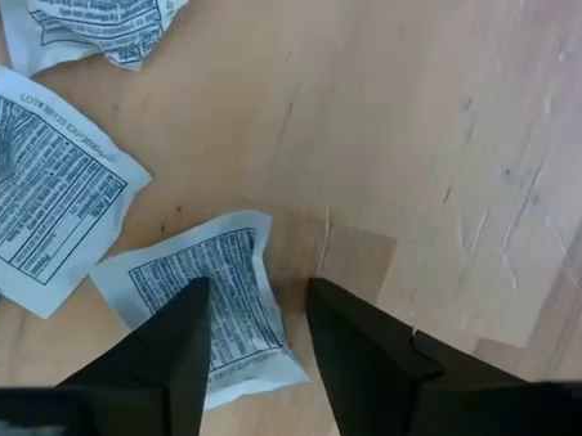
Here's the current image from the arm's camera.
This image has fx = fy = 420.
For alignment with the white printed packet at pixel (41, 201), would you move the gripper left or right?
left

